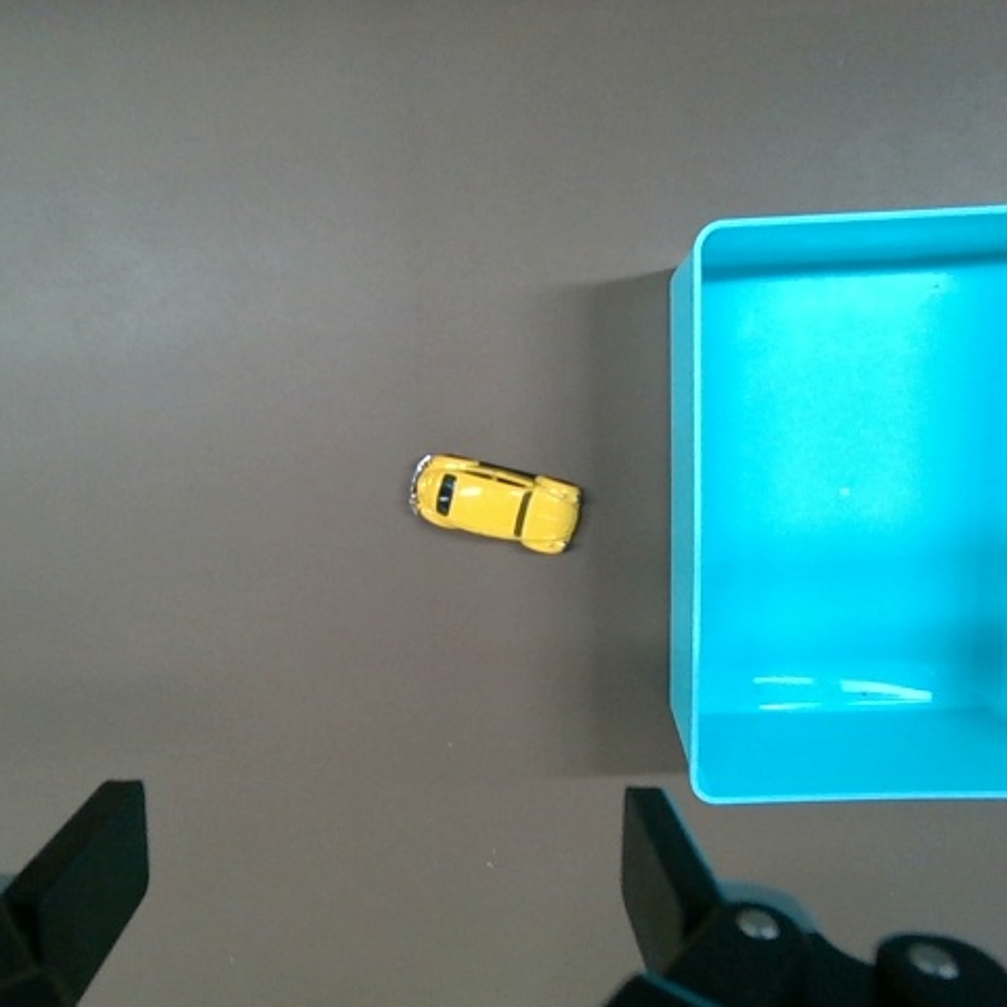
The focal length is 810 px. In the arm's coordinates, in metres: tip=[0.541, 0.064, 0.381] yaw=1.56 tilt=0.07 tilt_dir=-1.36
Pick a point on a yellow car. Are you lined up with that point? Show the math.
Yellow car: pixel (466, 494)
Going straight down, the gripper lands at: (462, 528)
Error right in the image ≈ 0.004 m
Error up in the image ≈ 0.022 m
Image right, in the arm's axes = (cos(yaw), sin(yaw)) = (cos(1.56), sin(1.56)) = (0.011, 1.000)
Image up, in the arm's axes = (-sin(yaw), cos(yaw)) = (-1.000, 0.011)
Move = error right · image right + error up · image up = 0.004 · (0.011, 1.000) + 0.022 · (-1.000, 0.011) = (-0.022, 0.004) m
Target = tip + move = (0.541, 0.064) + (-0.022, 0.004) = (0.519, 0.068) m
Distance to move = √((-0.022)² + 0.004²) = 0.022 m
Lined up (within 0.02 m)? 0.022 ≥ 0.02, so no
